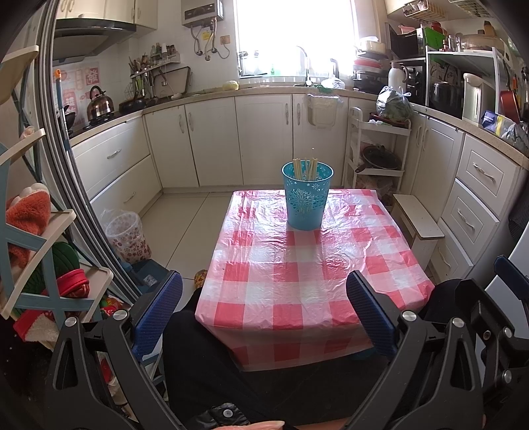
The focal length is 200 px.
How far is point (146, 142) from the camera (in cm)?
135.9
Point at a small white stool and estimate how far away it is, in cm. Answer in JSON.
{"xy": [418, 224], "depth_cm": 76.7}
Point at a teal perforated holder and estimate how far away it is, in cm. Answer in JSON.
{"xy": [307, 198], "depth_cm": 48.2}
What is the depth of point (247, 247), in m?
0.508
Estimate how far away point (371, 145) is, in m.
1.172
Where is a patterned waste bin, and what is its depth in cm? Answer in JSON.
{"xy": [128, 235], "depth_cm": 87.8}
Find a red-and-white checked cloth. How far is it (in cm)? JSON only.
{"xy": [310, 274], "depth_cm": 43.0}
